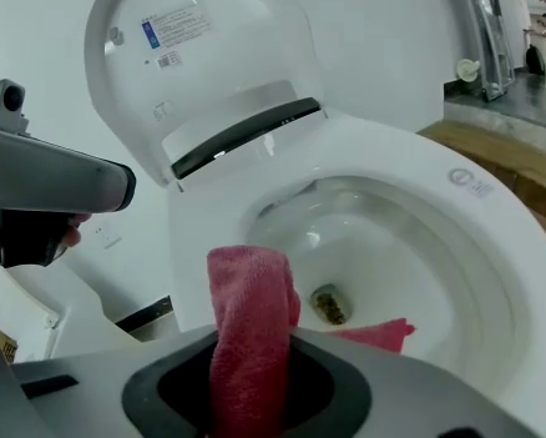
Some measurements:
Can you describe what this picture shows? A gripper holds a reddish-pink cloth over a white toilet with its lid raised.
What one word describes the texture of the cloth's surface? Fuzzy
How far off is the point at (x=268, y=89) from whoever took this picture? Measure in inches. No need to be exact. 14 in.
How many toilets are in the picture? There is one toilet.
